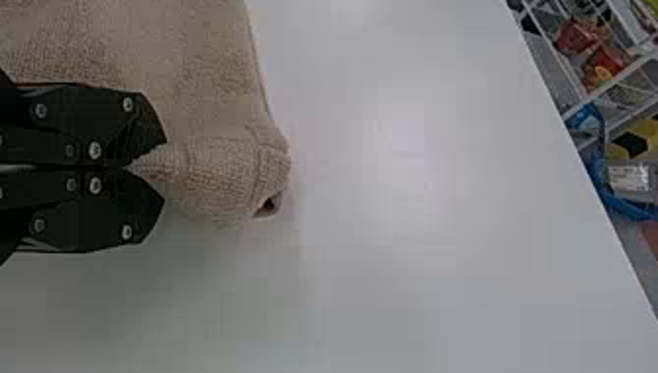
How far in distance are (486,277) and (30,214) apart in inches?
9.88

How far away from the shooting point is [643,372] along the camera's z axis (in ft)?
0.975

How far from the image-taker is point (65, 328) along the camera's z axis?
17.3 centimetres

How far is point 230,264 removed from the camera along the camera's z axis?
216mm

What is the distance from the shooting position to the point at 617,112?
5.073 feet

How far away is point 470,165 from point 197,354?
235 mm

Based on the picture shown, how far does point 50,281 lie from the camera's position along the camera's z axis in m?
0.179

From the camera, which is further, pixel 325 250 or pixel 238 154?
pixel 325 250

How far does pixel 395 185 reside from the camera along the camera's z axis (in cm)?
28.8

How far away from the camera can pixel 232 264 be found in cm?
21.7

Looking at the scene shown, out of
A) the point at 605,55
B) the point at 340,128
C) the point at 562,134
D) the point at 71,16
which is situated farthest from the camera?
the point at 605,55

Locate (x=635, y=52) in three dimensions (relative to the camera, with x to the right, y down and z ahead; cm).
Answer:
(117.1, -51.6, 163.8)

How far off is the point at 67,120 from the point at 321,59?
8.20 inches

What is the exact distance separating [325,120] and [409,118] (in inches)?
2.92

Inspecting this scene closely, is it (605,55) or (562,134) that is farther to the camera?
(605,55)

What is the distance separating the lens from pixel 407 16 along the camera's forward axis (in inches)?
15.78

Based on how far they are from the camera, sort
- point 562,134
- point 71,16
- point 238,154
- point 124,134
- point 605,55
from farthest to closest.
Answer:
point 605,55
point 562,134
point 71,16
point 238,154
point 124,134

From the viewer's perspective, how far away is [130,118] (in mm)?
175

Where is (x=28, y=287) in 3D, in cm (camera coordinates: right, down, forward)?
(-12.6, 4.2, 17.5)

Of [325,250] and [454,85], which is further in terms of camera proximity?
[454,85]

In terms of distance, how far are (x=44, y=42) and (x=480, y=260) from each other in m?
0.293

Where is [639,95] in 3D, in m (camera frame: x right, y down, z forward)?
(1.048, -0.310, 1.456)

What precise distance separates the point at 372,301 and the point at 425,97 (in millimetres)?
184
